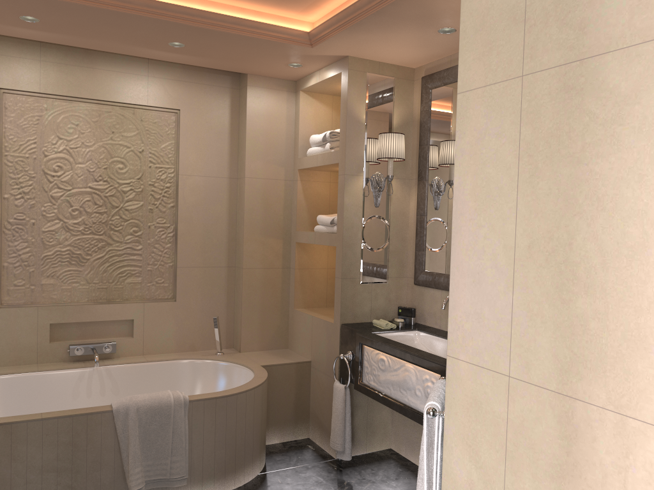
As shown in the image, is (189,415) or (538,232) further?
(189,415)

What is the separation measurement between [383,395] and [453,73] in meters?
1.87

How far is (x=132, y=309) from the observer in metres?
3.80

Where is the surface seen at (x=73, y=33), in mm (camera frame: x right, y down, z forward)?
(-1422, -1189, 3179)

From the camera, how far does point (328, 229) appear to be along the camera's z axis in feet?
12.2

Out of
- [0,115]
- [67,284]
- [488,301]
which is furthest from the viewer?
[67,284]

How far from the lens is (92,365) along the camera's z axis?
356 cm

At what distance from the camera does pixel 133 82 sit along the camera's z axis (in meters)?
3.73

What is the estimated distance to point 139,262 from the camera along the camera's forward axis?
383 cm

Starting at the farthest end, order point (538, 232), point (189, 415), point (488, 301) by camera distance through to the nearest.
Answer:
point (189, 415) → point (488, 301) → point (538, 232)

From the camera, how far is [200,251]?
400 centimetres

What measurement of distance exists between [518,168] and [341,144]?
2.39 m

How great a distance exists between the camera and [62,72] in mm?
3530

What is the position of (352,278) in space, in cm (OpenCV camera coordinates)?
(16, 21, 354)

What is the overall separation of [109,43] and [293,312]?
2.12 meters

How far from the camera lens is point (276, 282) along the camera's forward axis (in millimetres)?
4120

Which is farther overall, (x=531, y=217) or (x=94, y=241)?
(x=94, y=241)

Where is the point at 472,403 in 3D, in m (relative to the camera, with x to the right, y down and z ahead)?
(0.34, 0.37, 1.30)

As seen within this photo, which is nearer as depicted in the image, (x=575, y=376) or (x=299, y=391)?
(x=575, y=376)

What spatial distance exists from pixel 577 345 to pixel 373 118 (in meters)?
2.67

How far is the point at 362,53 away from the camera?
3.38 m

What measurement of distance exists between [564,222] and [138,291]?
3.27 meters

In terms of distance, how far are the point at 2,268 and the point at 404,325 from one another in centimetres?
248
